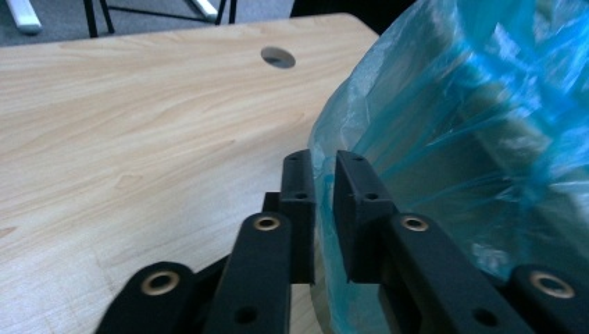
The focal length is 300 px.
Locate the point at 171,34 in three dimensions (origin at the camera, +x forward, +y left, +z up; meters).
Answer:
(0.378, 0.155, 0.168)

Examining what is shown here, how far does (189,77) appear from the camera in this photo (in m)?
0.340

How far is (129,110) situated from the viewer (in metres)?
0.286

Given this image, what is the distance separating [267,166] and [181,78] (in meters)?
0.145

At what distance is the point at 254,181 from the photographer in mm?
280

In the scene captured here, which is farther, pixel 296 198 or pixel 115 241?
pixel 115 241

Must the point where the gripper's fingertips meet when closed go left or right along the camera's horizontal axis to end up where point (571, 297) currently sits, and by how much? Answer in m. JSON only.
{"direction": "right", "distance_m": 0.038}

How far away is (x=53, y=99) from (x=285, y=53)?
27.9cm

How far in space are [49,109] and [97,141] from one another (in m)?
0.054

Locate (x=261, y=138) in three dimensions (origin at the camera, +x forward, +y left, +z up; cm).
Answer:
(31.6, 3.4, 3.0)

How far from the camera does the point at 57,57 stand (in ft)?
0.983

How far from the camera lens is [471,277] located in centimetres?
5.3

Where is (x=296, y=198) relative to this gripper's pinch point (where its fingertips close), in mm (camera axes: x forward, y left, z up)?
(-34, 9, -1)

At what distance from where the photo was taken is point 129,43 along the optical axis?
1.130 ft

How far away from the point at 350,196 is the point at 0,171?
267 mm

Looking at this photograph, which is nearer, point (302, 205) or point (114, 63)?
point (302, 205)

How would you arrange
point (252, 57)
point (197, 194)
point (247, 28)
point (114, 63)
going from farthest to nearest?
1. point (247, 28)
2. point (252, 57)
3. point (114, 63)
4. point (197, 194)

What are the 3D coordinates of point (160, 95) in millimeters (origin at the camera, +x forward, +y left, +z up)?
(310, 138, 74)

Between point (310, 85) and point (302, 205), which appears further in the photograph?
point (310, 85)

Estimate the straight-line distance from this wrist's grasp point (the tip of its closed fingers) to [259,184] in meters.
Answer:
0.171

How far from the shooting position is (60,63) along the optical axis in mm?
297

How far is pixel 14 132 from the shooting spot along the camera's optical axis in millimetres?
239

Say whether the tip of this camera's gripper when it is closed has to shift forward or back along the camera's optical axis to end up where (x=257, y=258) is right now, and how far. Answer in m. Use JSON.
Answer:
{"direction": "back", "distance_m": 0.054}

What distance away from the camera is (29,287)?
18.3cm

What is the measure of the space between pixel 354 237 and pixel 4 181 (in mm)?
262

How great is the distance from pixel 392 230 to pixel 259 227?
0.031 metres

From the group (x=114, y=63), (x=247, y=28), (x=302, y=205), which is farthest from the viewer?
(x=247, y=28)
